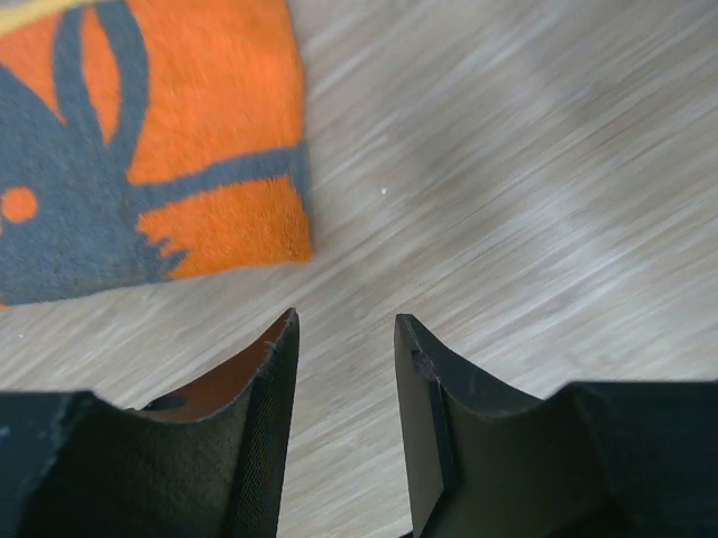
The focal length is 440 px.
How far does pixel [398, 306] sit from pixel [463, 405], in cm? Roughly 13.0 centimetres in a straight line.
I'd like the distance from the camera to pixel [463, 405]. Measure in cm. It's roughly 7.1 centimetres from the lens.
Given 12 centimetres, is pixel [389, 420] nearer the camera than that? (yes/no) no
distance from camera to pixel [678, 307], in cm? 18.3 centimetres from the camera.
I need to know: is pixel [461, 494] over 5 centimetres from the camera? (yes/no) yes
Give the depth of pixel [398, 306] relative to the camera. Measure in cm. 20.0 centimetres from the camera.
